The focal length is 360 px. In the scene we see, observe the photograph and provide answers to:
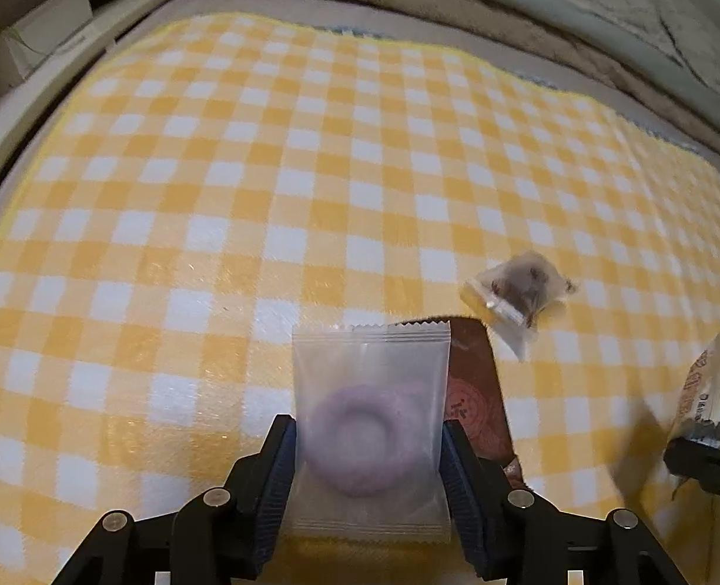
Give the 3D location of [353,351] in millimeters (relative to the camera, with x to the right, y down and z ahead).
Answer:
(-2, 18, 117)

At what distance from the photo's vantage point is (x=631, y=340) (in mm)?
223

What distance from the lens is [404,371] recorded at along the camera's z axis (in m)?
0.113

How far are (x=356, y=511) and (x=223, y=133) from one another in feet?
0.782

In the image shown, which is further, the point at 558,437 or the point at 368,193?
the point at 368,193

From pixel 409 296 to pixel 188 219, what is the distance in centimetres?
13.2

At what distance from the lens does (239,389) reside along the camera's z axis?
0.543 feet

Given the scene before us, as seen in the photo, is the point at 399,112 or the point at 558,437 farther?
the point at 399,112

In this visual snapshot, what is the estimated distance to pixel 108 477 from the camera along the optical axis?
0.132m

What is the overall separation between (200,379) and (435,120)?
255 mm

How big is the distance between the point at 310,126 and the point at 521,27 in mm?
456

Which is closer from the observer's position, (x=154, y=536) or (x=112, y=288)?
(x=154, y=536)

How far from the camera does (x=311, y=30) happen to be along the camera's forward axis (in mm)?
325

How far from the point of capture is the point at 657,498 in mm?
169

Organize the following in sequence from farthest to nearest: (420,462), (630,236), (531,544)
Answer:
(630,236), (420,462), (531,544)

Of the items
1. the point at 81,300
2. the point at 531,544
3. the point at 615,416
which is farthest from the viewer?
the point at 615,416

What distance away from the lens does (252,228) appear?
8.15 inches

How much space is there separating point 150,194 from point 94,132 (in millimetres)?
91

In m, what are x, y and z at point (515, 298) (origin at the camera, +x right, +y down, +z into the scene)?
(0.086, 0.002, 0.200)

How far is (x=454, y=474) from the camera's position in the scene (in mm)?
89

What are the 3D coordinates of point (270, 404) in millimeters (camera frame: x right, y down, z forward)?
(-41, 50, 164)

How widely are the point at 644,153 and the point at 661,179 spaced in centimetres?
4.0

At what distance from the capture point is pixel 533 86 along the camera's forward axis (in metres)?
0.356
